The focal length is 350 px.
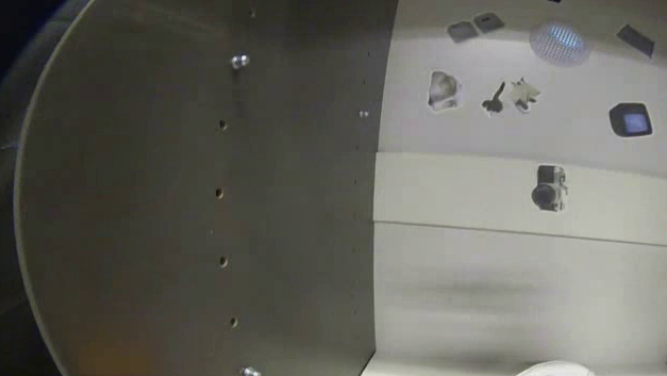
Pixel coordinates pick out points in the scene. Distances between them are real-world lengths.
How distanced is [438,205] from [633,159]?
195 millimetres

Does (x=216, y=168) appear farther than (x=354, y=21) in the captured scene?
No

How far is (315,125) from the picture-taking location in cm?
22.1

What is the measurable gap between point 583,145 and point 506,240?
12.7 cm

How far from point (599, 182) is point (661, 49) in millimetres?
200

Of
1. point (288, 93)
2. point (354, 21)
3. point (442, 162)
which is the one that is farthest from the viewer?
point (442, 162)

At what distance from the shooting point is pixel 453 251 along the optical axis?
303 millimetres

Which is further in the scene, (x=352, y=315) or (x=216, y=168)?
(x=352, y=315)

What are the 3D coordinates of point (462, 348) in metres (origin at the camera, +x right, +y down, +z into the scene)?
(0.123, 0.186, 0.299)

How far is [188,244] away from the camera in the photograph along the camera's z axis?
0.427 ft

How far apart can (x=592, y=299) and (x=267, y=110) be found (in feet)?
1.07

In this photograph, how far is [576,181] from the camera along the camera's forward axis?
25.6 cm

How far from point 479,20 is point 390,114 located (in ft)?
0.49

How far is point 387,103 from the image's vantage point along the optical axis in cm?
33.3

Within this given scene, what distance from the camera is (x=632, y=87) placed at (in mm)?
235

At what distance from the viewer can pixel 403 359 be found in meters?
0.32

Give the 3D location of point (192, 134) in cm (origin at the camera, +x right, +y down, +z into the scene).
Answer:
(-5.8, -2.6, 13.0)

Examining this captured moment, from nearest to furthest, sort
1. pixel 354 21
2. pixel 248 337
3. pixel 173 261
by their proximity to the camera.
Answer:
1. pixel 173 261
2. pixel 248 337
3. pixel 354 21

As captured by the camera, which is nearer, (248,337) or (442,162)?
(248,337)

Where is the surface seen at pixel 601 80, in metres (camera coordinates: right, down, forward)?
(0.235, -0.138, 0.250)

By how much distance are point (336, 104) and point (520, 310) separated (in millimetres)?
267

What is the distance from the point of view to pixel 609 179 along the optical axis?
243mm

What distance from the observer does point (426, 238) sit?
0.31 meters
